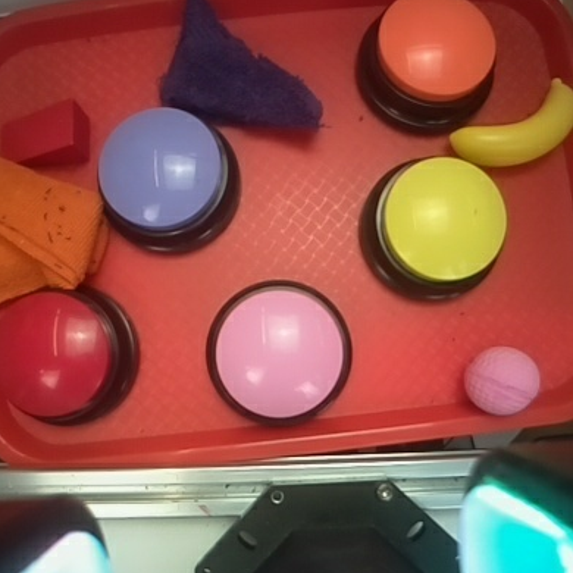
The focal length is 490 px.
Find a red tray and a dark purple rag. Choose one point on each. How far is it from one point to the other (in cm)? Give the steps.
Red tray: at (548, 301), depth ≈ 31.2 cm
Dark purple rag: at (219, 81), depth ≈ 29.2 cm
Offset across the image ≈ 25.1 cm
Depth offset = 31.2 - 29.2 = 2.0 cm
Distance = sqrt(offset across the image^2 + depth offset^2) = sqrt(25.1^2 + 2.0^2) = 25.2 cm
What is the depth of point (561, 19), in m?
0.30
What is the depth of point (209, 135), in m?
0.28
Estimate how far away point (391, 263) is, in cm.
28.7
